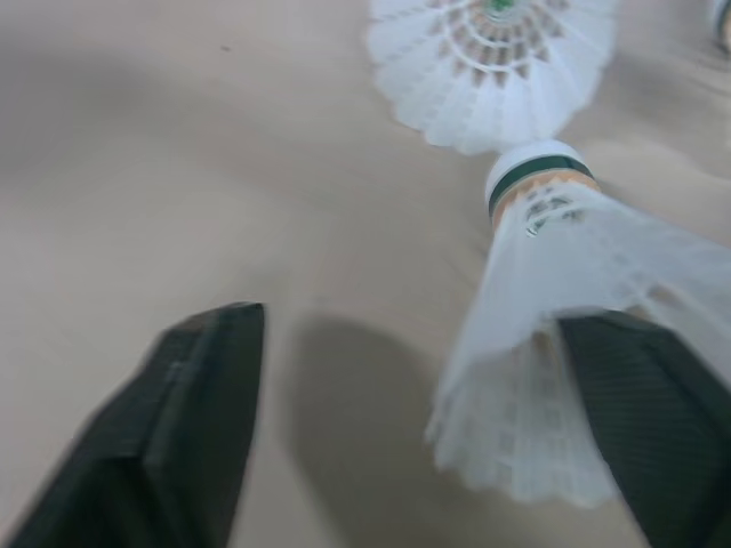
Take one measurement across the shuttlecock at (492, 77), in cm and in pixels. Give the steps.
True size ≈ 7.7 cm
Edge pixels: (376, 77), (600, 77)
Size in pixels = 600 − 376 = 224 px
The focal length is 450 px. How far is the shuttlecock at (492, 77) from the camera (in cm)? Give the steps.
Distance = focal length × true size / size in pixels = 450 × 7.7 / 224 = 15.5 cm
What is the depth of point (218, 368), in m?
0.069
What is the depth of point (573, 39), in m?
0.142
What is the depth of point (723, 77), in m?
0.157
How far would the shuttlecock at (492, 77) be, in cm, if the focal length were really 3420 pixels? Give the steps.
Distance = focal length × true size / size in pixels = 3420 × 7.7 / 224 = 117.6 cm
